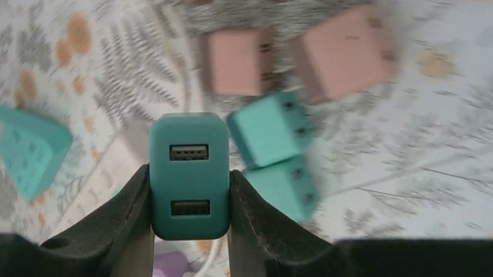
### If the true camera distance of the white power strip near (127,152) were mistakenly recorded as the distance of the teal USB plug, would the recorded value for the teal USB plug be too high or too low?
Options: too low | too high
too high

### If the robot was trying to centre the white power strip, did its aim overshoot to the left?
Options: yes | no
no

